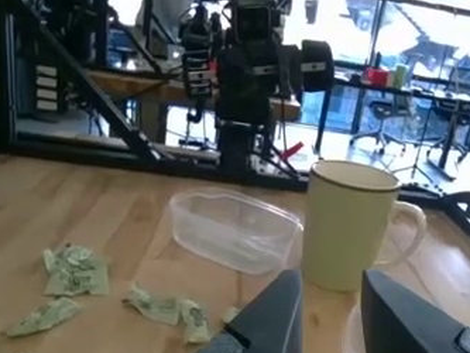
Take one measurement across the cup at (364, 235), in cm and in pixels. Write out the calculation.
Physical size ≈ 12.3 cm
Edges: (360, 283), (370, 167)
Size in pixels = √((370 − 360)² + (283 − 167)²) = 116 px
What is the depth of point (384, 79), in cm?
442.6
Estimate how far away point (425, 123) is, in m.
4.583
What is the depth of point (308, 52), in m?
0.563
